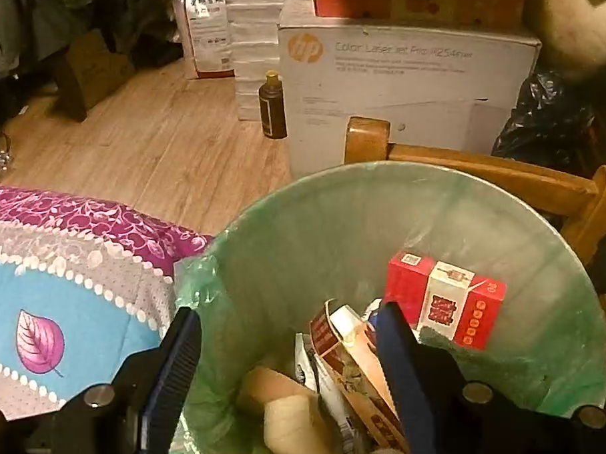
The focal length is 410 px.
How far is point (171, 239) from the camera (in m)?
0.303
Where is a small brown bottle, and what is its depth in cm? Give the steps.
Position in the image: (272, 105)
Endpoints: (268, 71), (275, 139)
Apparent span = √((275 − 268)² + (139 − 71)²) = 68 px
True span ≈ 18.9 cm
Depth = focal length × true span ÷ apparent span = 410 × 18.9 ÷ 68 = 114.0 cm
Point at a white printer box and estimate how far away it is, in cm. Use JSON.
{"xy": [406, 91], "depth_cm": 73.7}
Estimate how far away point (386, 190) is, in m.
0.282
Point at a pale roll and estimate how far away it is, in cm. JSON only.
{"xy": [295, 434], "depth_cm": 22.1}
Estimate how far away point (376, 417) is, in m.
0.243
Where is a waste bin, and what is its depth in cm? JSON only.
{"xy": [392, 204], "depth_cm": 28.8}
